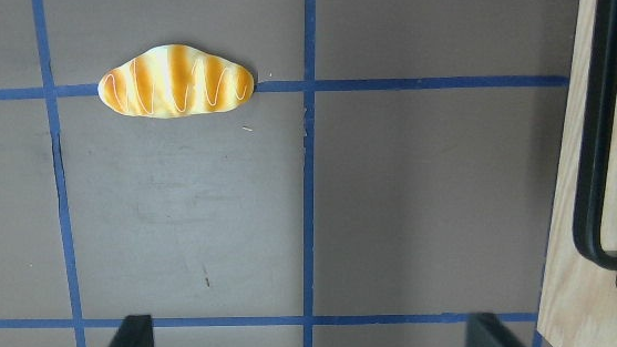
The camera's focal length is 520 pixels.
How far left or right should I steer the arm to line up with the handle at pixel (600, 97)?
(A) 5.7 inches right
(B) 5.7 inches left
A

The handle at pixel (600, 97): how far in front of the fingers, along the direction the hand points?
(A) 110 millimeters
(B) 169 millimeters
A

